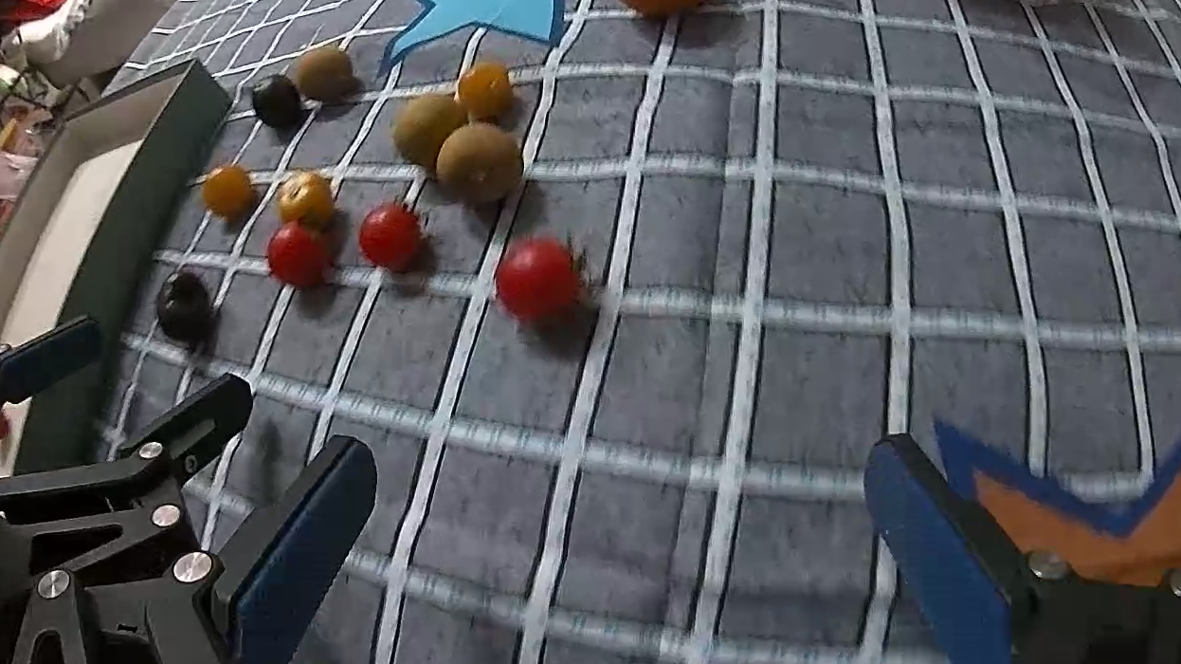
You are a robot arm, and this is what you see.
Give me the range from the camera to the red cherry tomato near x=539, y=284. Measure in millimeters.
Roughly 146 mm.
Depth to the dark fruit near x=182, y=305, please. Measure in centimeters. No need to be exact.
Roughly 17 cm.
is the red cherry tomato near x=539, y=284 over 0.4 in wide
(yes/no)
Yes.
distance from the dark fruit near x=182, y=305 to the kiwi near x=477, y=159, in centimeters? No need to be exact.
Roughly 13 cm.
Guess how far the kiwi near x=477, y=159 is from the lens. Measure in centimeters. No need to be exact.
Roughly 17 cm.
